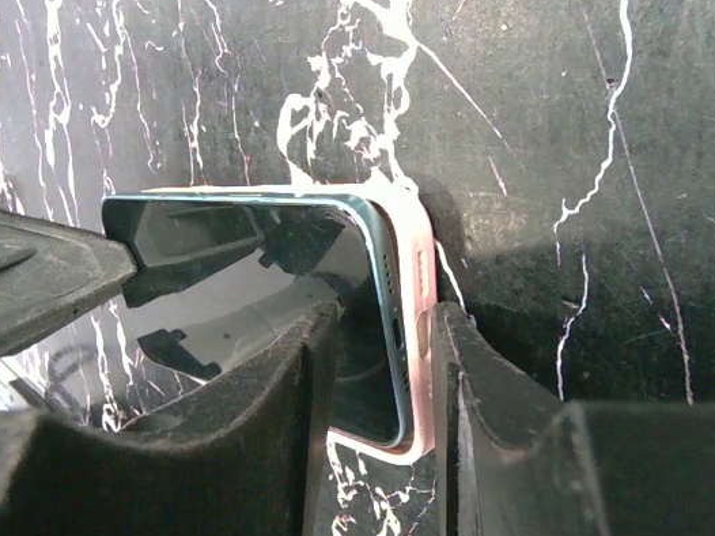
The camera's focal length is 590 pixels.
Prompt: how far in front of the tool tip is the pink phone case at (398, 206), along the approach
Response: ~0.019 meters

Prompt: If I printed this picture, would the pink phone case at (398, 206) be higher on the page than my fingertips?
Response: yes

